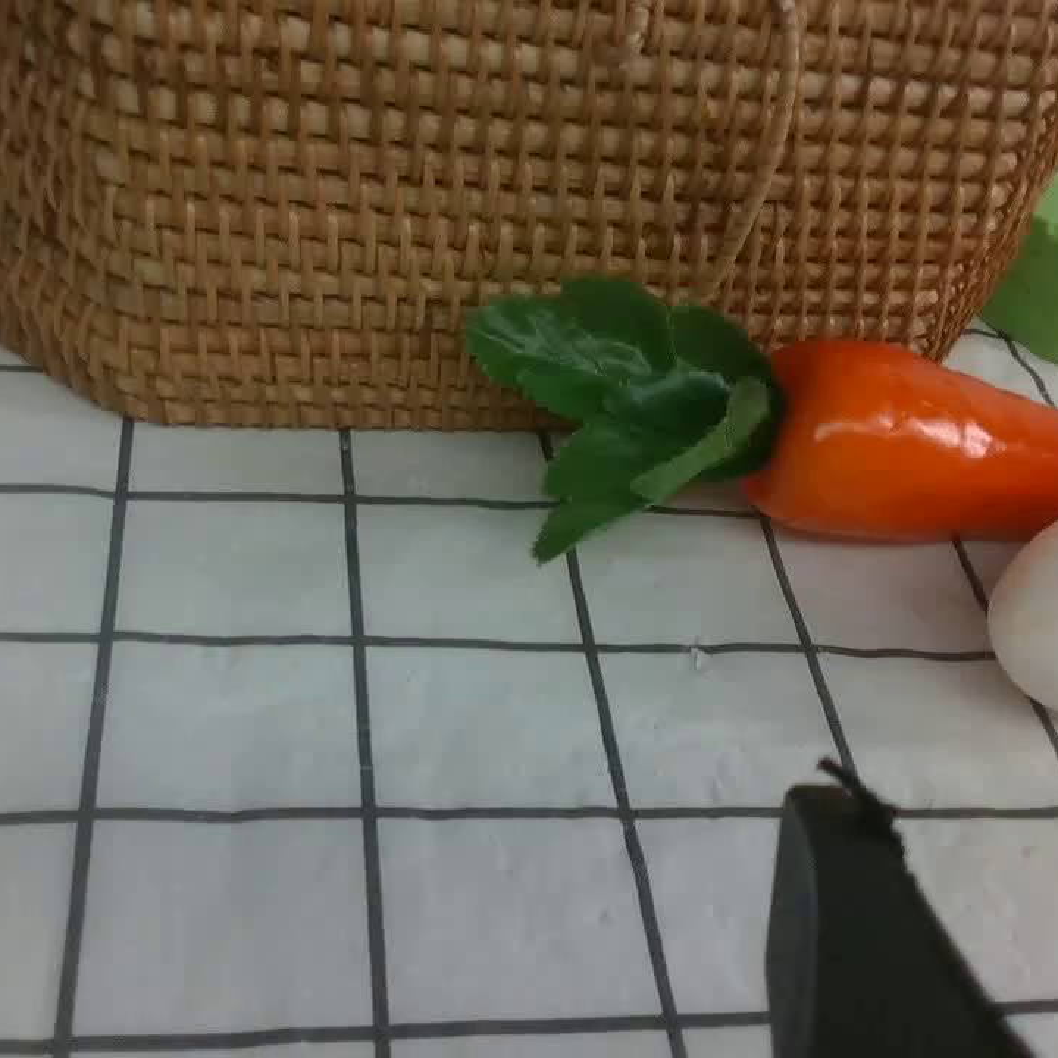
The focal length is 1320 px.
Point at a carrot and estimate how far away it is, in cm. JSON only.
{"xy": [919, 457], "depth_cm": 28.1}
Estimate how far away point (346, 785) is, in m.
0.240
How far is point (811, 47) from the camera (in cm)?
25.6
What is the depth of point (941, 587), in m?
0.304
